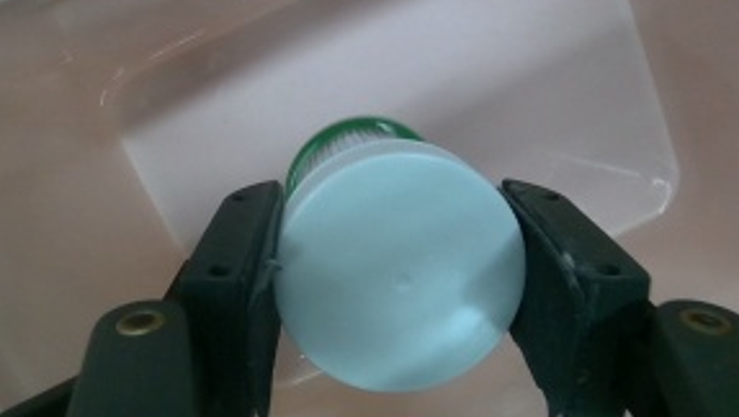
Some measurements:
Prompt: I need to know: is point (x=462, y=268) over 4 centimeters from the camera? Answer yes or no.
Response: yes

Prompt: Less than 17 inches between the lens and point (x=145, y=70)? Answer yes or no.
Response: yes

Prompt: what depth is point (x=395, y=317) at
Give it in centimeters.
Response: Around 9.1 centimeters.

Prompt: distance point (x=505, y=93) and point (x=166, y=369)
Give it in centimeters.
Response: About 19.4 centimeters.

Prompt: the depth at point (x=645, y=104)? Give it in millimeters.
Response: It's roughly 236 millimeters from the lens.

